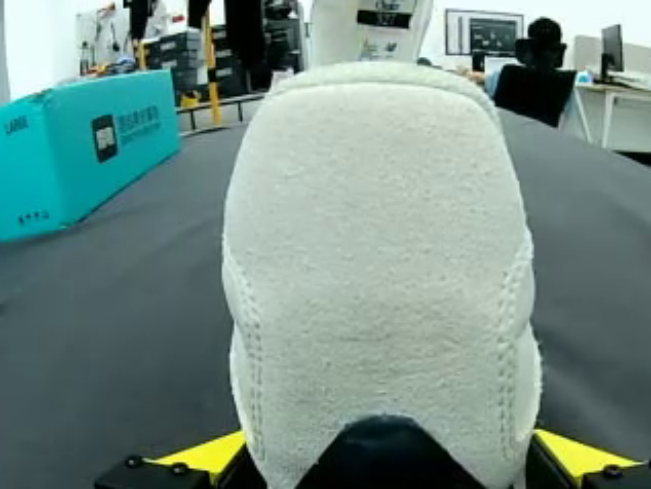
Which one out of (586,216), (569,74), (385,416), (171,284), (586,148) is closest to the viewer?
(385,416)

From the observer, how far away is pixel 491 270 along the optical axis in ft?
0.24

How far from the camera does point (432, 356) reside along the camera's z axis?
0.239ft

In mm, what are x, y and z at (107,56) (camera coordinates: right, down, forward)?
(-1847, -1542, 3024)

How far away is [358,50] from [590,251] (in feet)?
0.62

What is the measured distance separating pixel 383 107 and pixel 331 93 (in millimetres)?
10

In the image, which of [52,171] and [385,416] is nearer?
[385,416]

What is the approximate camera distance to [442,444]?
0.234 ft

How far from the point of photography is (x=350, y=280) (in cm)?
7.5

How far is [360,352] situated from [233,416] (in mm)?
108

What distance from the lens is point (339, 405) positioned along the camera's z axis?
0.245 feet

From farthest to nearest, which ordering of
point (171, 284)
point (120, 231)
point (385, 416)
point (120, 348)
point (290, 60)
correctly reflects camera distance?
point (290, 60)
point (120, 231)
point (171, 284)
point (120, 348)
point (385, 416)

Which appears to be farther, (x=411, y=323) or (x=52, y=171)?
(x=52, y=171)

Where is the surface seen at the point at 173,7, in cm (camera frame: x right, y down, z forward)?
(-125.0, -183.5, 288.4)

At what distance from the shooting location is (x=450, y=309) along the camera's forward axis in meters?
0.07

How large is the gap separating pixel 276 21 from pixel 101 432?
2.79m

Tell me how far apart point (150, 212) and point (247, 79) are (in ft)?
8.10

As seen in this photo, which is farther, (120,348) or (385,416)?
(120,348)

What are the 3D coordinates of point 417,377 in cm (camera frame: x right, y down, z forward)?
(1.6, 2.3, 7.3)

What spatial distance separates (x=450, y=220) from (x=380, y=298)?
1.8cm

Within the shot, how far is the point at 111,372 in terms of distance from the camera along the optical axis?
7.54 inches

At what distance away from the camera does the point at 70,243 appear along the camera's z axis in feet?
1.24

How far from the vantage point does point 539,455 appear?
7.9cm
